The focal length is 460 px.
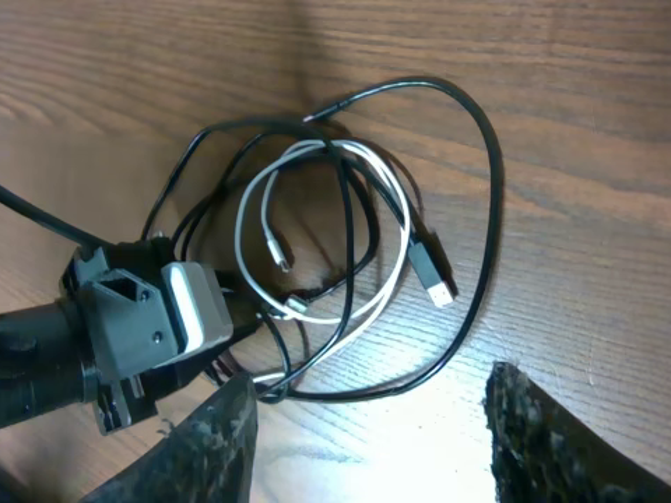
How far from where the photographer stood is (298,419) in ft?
1.055

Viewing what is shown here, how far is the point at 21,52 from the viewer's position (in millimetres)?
453

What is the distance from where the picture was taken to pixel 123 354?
0.228 meters

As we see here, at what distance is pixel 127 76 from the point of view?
1.263 feet

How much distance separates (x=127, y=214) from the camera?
394 millimetres

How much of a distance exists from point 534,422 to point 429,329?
0.202 meters

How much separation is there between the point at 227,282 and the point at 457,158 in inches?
7.45

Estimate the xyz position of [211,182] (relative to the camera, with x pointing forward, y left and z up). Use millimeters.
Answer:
(347, 92, 52)

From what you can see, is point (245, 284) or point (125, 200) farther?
point (125, 200)

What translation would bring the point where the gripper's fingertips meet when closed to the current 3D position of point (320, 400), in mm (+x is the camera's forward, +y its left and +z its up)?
(217, 15, -67)

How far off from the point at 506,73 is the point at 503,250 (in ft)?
0.321

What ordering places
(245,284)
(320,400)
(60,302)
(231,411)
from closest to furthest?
(231,411), (60,302), (320,400), (245,284)

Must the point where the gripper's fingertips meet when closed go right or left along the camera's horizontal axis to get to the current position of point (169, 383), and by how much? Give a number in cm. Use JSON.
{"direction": "left", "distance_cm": 10.0}

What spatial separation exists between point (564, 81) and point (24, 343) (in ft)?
0.987

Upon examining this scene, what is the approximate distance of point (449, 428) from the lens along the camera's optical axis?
0.882 ft

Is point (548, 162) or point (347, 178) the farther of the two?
point (347, 178)

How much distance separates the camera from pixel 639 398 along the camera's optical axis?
8.66 inches

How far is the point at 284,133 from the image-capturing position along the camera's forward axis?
313mm

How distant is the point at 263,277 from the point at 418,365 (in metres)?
0.126

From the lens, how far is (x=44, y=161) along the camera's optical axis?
17.56 inches

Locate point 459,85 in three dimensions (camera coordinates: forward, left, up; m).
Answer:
(0.255, -0.071, 0.095)

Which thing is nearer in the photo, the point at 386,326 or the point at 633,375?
the point at 633,375

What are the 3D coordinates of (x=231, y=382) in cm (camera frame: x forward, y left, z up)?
(9.4, 2.1, -2.7)

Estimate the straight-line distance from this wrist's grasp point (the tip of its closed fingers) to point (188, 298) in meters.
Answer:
0.136

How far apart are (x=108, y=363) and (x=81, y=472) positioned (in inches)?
11.50

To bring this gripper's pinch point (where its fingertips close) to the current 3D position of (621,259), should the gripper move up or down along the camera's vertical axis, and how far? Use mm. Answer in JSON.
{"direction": "up", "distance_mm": 30}

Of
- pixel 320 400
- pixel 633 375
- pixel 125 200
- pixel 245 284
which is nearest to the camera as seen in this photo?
pixel 633 375
